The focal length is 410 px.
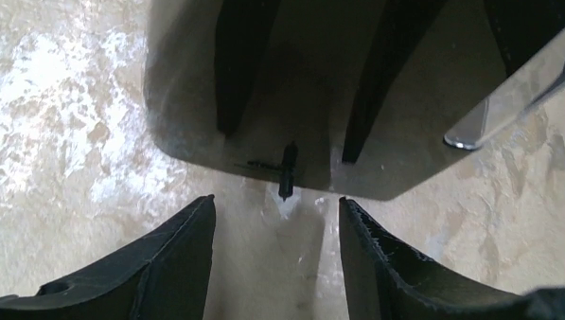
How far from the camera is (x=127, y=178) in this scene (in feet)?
0.50

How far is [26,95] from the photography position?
150 millimetres

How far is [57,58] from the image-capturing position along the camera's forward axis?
0.507 ft

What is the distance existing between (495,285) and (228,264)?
0.382 feet

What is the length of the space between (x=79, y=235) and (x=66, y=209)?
0.033 feet

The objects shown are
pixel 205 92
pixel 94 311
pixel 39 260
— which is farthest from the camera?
pixel 39 260

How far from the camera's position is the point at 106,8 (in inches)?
6.37

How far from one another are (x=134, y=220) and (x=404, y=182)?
0.323ft

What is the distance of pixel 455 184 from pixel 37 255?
0.17m

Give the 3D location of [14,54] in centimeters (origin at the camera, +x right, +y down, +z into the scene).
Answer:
(-9.9, -3.9, 15.2)

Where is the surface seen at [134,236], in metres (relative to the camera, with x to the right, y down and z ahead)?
(-0.053, 0.027, 0.149)

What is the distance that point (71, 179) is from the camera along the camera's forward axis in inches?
5.83

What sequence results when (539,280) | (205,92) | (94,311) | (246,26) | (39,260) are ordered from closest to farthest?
1. (94,311)
2. (246,26)
3. (205,92)
4. (39,260)
5. (539,280)

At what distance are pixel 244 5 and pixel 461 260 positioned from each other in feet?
0.49

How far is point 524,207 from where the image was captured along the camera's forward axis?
0.19m

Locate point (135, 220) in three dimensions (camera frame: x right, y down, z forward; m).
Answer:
(-0.053, 0.022, 0.150)

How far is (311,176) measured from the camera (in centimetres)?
15.3

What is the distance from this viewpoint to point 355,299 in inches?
4.13

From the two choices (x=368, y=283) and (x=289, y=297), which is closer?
(x=368, y=283)

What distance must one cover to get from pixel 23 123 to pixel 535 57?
0.16 meters

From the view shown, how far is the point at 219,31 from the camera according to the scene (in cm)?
8.4

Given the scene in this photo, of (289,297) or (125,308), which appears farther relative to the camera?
(289,297)

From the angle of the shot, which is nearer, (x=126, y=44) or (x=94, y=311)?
(x=94, y=311)
